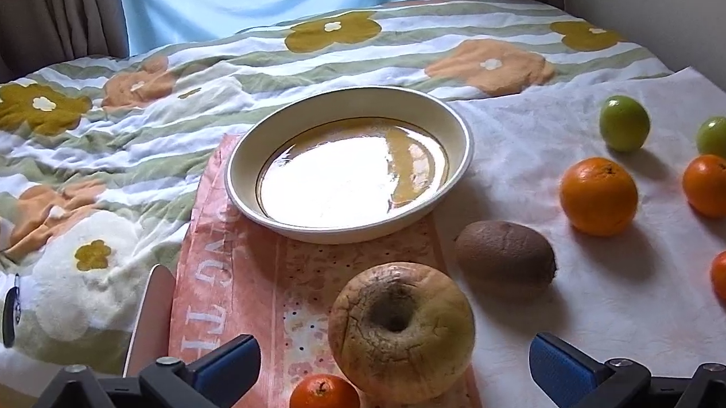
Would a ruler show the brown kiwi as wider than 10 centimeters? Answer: no
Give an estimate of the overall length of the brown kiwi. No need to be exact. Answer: Roughly 7 centimeters.
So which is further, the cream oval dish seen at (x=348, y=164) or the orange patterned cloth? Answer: The more distant is the cream oval dish.
